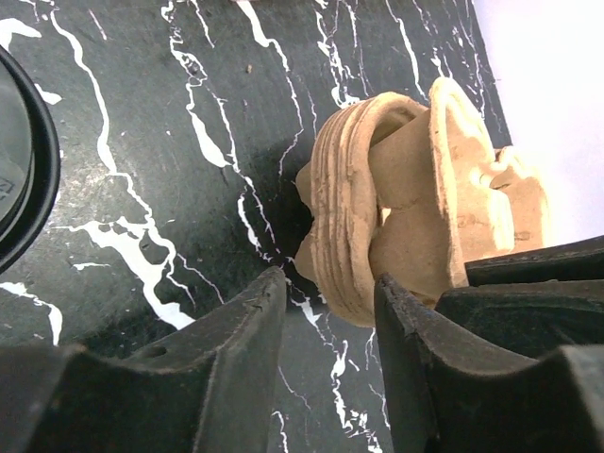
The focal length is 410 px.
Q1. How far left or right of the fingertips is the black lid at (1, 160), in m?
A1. Left by 0.082 m.

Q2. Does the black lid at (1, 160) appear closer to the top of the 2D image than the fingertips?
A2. Yes.

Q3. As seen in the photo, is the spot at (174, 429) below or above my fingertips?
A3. Below.

